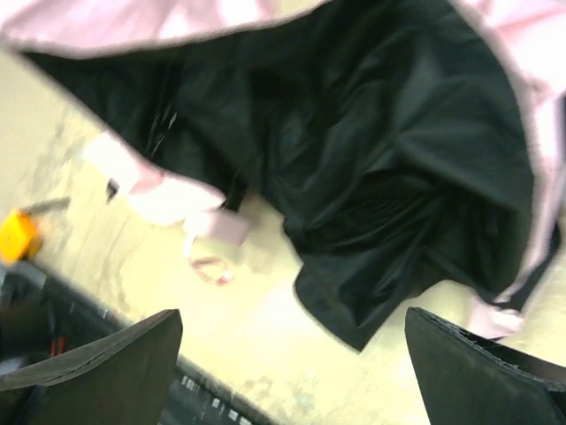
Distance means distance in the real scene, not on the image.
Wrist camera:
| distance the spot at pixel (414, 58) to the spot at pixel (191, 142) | 136 mm. |
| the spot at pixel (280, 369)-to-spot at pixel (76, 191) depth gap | 141 mm. |
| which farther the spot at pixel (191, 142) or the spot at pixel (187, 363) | The spot at pixel (187, 363). |
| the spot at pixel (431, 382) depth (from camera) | 114 mm. |
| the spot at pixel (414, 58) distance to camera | 190 mm. |
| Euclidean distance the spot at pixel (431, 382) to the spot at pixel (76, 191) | 464 mm. |
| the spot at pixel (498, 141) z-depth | 184 mm. |
